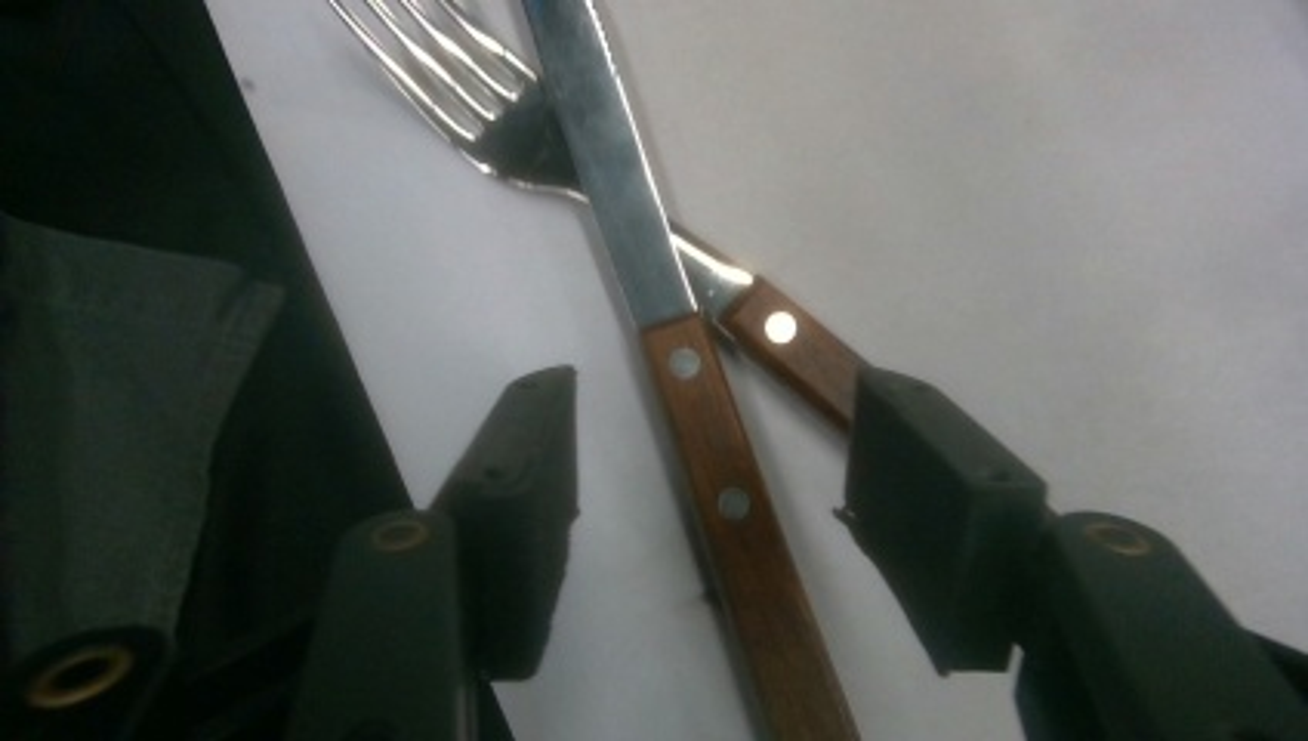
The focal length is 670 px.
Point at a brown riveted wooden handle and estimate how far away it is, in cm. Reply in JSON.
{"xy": [757, 578], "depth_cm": 12.4}
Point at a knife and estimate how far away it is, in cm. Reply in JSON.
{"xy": [800, 702], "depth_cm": 12.1}
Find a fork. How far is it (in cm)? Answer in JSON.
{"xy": [464, 81], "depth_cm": 14.9}
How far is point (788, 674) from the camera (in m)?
0.122
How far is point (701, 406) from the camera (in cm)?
12.9
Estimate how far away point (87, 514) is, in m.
0.185
